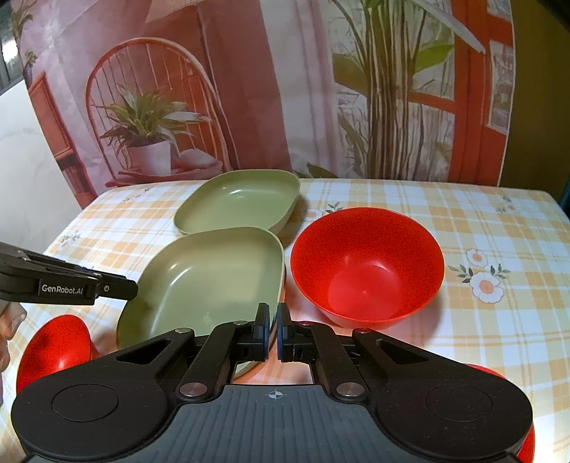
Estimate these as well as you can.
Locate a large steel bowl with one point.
I don't see any large steel bowl in this image.
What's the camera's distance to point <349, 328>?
0.201 m
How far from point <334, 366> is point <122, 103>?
0.647 m
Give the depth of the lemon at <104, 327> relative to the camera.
I can't tell, because I don't see any lemon.
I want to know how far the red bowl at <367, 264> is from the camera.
0.239 m
